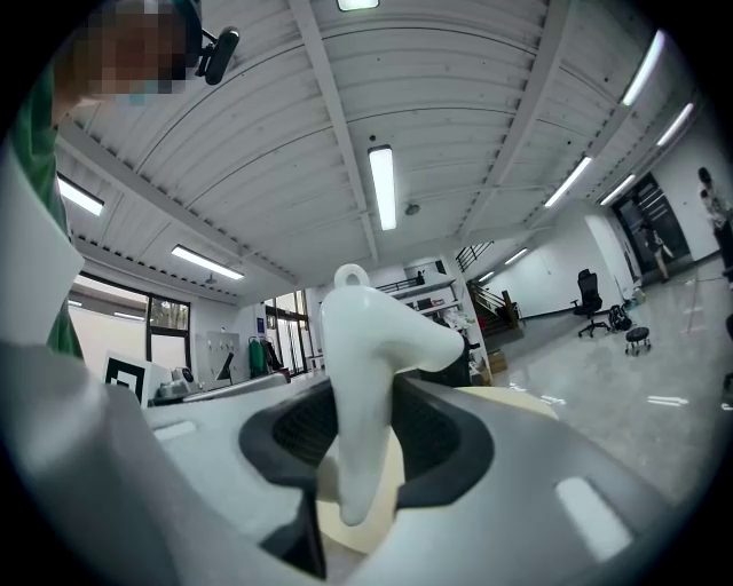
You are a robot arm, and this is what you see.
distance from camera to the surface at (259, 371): 364 cm
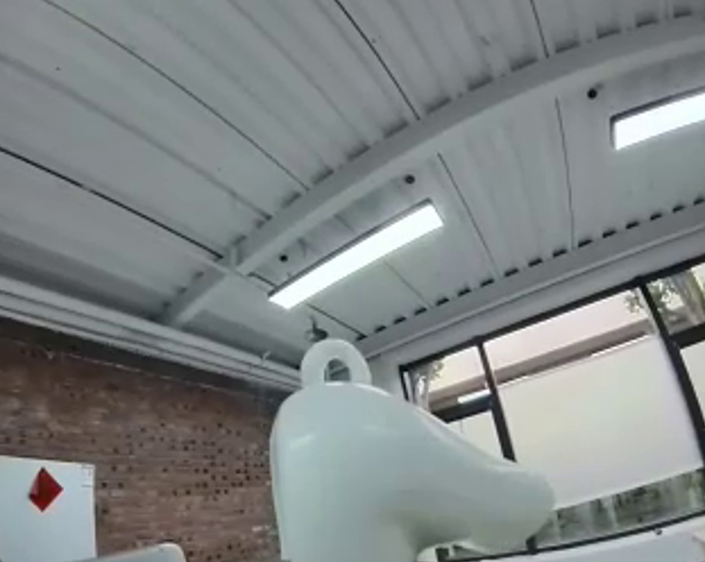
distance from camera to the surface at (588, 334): 280 cm
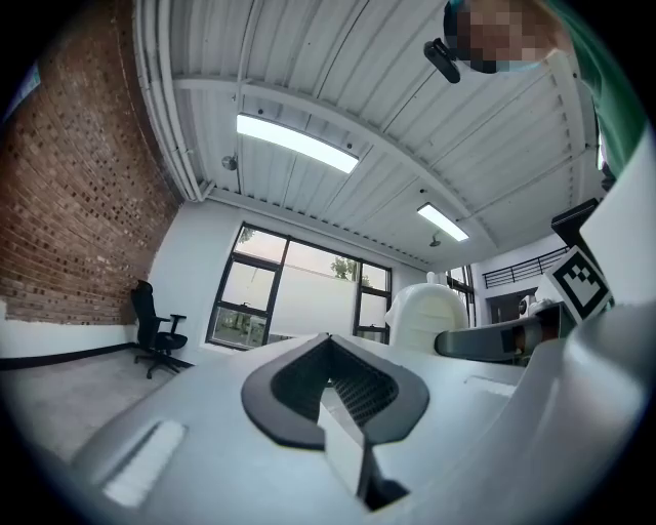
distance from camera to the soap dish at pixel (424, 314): 15 cm
